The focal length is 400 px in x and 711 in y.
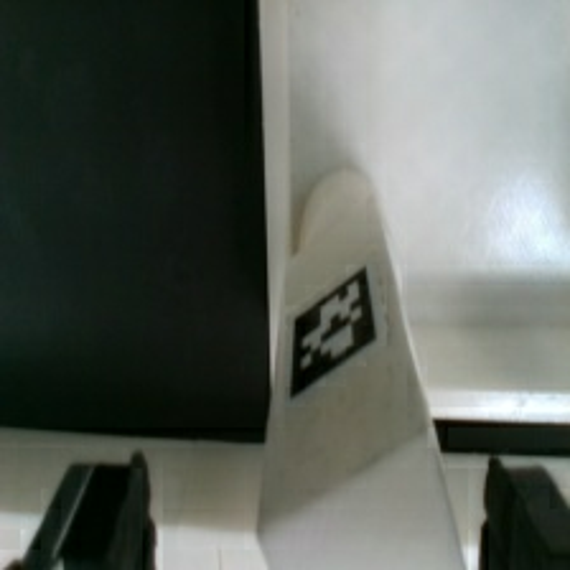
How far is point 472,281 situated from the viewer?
0.512ft

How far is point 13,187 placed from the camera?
16.2 cm

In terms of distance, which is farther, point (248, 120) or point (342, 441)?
point (248, 120)

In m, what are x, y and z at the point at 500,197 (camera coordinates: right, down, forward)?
(0.077, -0.017, 0.148)

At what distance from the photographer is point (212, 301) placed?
0.17 m

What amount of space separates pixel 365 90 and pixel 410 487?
0.09 metres

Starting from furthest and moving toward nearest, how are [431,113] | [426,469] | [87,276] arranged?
[87,276], [431,113], [426,469]

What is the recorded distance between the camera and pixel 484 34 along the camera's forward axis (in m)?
0.14

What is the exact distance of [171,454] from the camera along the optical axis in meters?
0.18

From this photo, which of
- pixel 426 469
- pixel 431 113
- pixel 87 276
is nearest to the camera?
pixel 426 469

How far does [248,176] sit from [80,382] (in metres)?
0.10

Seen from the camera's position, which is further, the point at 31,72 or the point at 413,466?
the point at 31,72

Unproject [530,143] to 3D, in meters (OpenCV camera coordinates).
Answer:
(0.085, -0.027, 0.142)

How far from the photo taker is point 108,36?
145 millimetres

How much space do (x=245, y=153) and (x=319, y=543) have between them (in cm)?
9.8

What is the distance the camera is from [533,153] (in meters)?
0.14

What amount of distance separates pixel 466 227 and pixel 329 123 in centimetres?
5.6

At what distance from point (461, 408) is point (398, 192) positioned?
0.159 ft

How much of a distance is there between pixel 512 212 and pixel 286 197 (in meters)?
0.08

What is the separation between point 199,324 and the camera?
171mm

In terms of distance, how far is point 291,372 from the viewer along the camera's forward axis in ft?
0.32

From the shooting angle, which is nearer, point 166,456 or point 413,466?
point 413,466

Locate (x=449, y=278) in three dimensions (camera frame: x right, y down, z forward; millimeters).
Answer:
(62, 0, 156)
